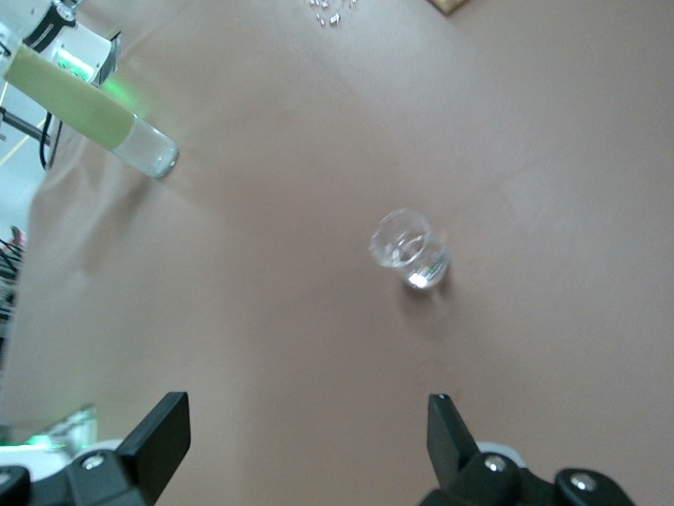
Question: At what distance from the camera does the spot at pixel (195, 31) appear (centimeters)? Roughly is fine.
Answer: Approximately 84 cm.

Question: Of the two, the spot at pixel (450, 416) and the spot at pixel (240, 368), which one is farther back?
Answer: The spot at pixel (240, 368) is further away.

Question: How far is the spot at pixel (484, 141) from me, looking through this camera (centimeters)? Roughly is fine.
Answer: It's about 38 cm away.

Question: What's the camera's distance to the spot at pixel (280, 237) (centimeters)? Roughly is fine.
Answer: Its depth is about 48 cm.

Question: how about the spot at pixel (112, 484), is it farther than 4 cm from the camera
Answer: Yes.

Question: If I'm looking through this camera, how far away is the spot at pixel (367, 88) (centimeters)? Roughly is fine.
Answer: Approximately 50 cm.

Question: Roughly how far is the spot at pixel (195, 31) from the spot at pixel (240, 368) in the actual scene (centimeters)? Roughly is fine.
Answer: roughly 74 cm

